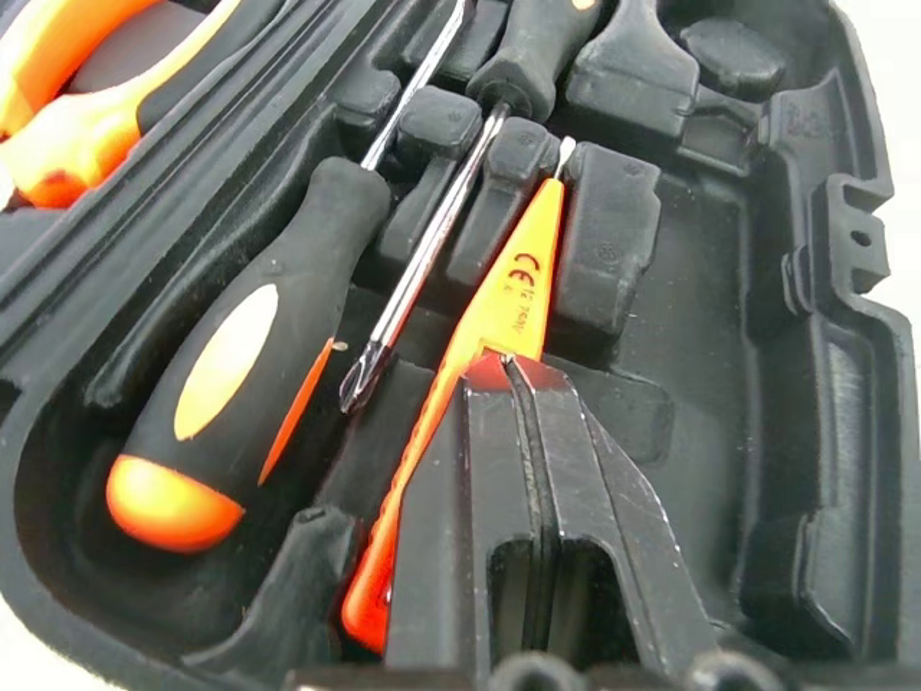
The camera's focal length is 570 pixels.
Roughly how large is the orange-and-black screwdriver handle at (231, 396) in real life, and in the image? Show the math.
Physical span ≈ 8.1 cm
Edges: (148, 543), (362, 169)
Span in pixels = √((362 - 148)² + (543 - 169)²) = 431 px
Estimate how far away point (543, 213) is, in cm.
12.6
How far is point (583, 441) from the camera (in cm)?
6.8
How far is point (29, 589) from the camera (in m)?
0.071
